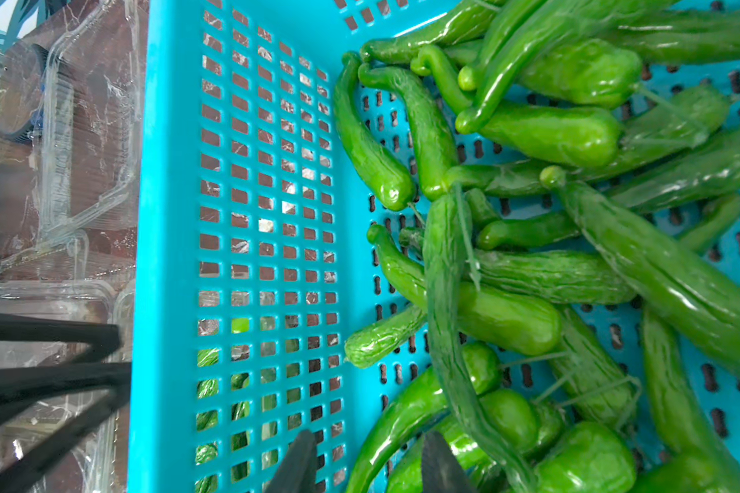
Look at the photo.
Q: Rotating the image by a full turn, which half holds the small green pepper located at (735,329), right or left?
A: right
Q: Suppose a hand presses on the camera-view right side of the small green pepper located at (735,329) and shoves it sideways; will the small green pepper located at (735,329) go toward the gripper or away from the gripper?
A: toward the gripper
